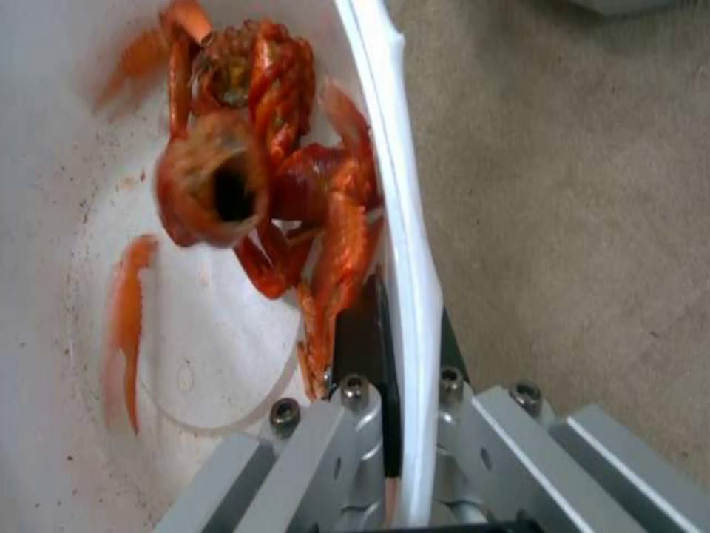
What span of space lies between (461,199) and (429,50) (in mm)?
224

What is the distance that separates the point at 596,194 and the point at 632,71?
147 mm

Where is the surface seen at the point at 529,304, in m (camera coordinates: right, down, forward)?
(0.312, 0.048, 0.640)

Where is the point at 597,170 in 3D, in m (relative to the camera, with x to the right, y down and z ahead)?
(0.398, -0.120, 0.586)

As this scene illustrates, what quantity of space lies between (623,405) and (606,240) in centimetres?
20.5

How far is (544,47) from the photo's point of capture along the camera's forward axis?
607 millimetres

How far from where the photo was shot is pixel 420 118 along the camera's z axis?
70.5cm

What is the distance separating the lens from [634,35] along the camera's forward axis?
55.4 cm

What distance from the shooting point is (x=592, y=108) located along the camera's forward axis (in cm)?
58.4

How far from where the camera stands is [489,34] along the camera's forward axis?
643mm

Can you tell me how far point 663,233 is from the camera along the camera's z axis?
21.85 inches

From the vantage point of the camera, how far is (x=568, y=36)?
1.940ft

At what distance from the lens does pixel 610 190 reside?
0.580m

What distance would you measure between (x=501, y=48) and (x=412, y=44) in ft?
0.541

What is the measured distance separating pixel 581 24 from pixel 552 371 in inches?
17.14

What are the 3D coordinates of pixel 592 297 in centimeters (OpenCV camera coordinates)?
(39.7, 3.6, 59.9)

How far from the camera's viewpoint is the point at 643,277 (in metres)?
0.569

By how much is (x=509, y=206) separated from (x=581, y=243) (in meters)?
0.123
